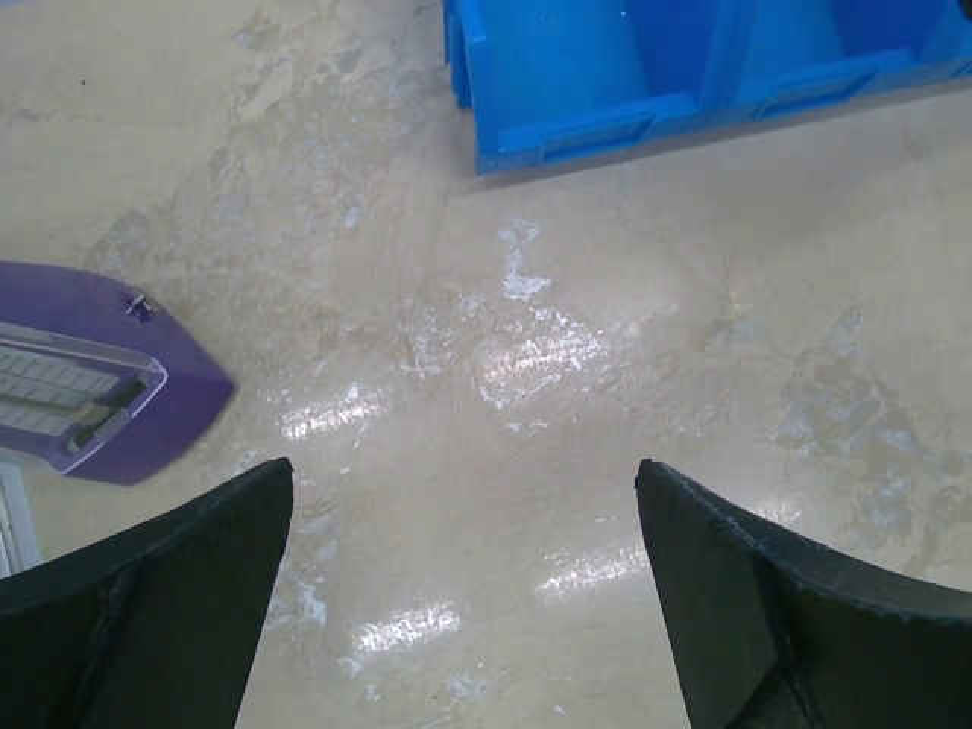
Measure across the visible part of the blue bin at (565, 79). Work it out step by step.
True size ≈ 32.0 cm
Opposite edges: (453, 86), (912, 86)
Size in pixels = 912 - 453 = 459 px
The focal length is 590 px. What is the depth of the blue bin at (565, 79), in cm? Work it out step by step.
Distance = focal length × true size / size in pixels = 590 × 32.0 / 459 = 41.1 cm
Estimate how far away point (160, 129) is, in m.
0.398
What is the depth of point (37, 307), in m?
0.266
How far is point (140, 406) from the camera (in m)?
0.313
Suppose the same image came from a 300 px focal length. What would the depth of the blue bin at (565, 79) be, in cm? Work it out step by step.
Distance = focal length × true size / size in pixels = 300 × 32.0 / 459 = 20.9 cm
